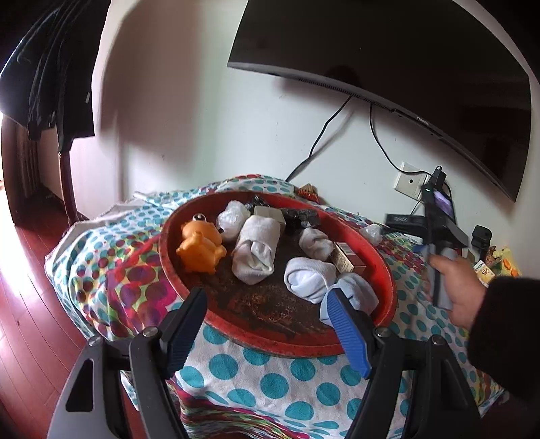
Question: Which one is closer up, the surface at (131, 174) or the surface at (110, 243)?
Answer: the surface at (110, 243)

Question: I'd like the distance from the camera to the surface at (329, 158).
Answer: 51.6 centimeters.

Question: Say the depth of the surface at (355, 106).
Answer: The surface at (355, 106) sits about 43.0 centimeters away.

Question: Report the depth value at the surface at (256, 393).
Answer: Around 13.3 centimeters.

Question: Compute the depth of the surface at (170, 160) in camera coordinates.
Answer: About 64.2 centimeters from the camera.

